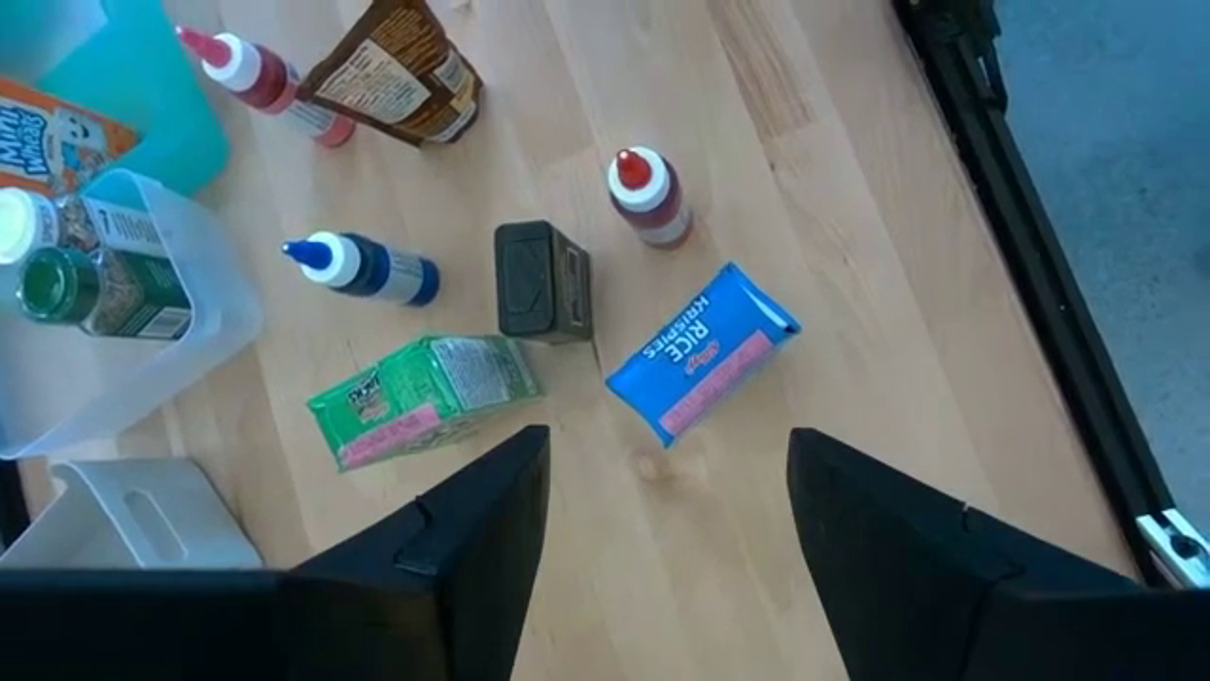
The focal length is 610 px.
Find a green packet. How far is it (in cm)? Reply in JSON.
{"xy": [418, 400], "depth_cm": 27.3}
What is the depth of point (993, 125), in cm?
33.4
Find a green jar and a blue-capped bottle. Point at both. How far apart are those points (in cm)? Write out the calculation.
Green jar: at (110, 292), depth ≈ 35.6 cm
Blue-capped bottle: at (367, 271), depth ≈ 33.7 cm
Gap in the image plane ≈ 16.0 cm
Depth gap = 35.6 - 33.7 = 1.9 cm
Straight-line distance = √(gap in the image plane² + depth gap²) = √(16.0² + 1.9²) = 16.1 cm
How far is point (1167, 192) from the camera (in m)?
1.036
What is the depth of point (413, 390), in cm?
27.4
